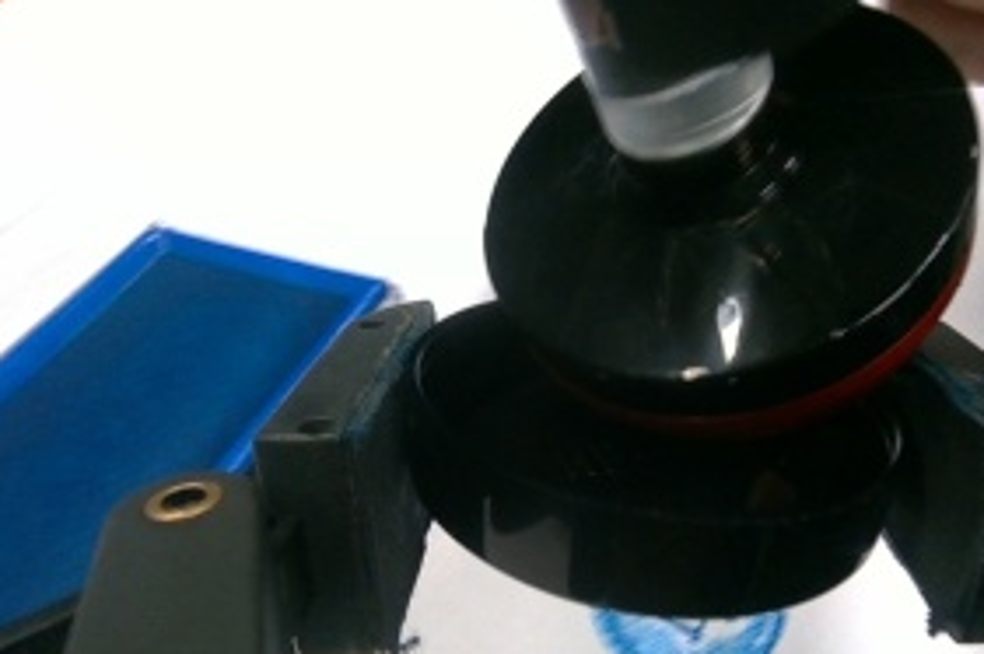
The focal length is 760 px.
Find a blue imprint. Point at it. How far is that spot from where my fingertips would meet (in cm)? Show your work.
Where the fingertips would meet: at (636, 376), depth ≈ 10.8 cm
Blue imprint: at (688, 652), depth ≈ 16.3 cm
Forward = object depth - fingertip depth = 16.3 - 10.8 = 5.5 cm
Right of the fingertips ≈ 1.4 cm
Down from the fingertips ≈ 5.7 cm
Straight-line distance = sqrt(forward^2 + right^2 + down^2) = sqrt(5.5^2 + 1.4^2 + 5.7^2) = 8.0 cm
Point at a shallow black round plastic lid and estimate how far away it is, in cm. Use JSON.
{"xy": [723, 281], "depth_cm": 7.9}
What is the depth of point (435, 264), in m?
0.245
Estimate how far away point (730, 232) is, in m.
0.080
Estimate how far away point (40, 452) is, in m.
0.183
